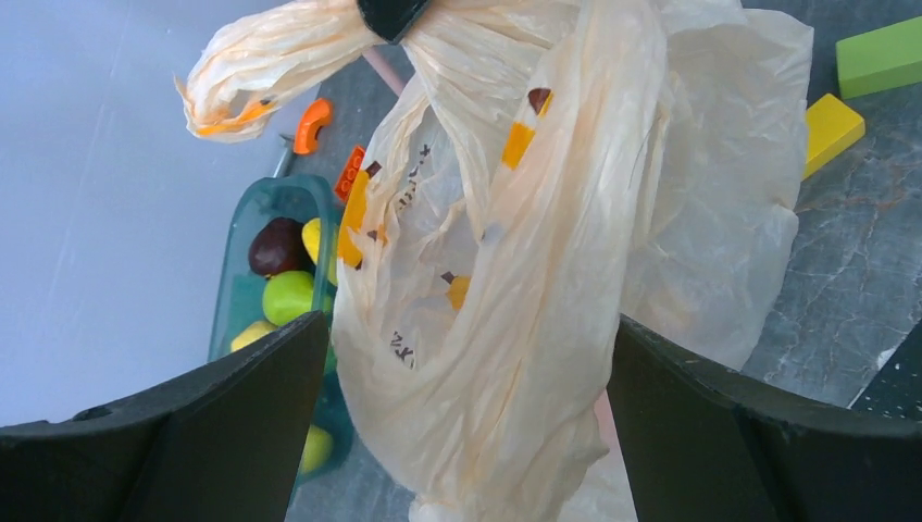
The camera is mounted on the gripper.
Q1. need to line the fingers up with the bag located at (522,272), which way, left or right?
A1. Right.

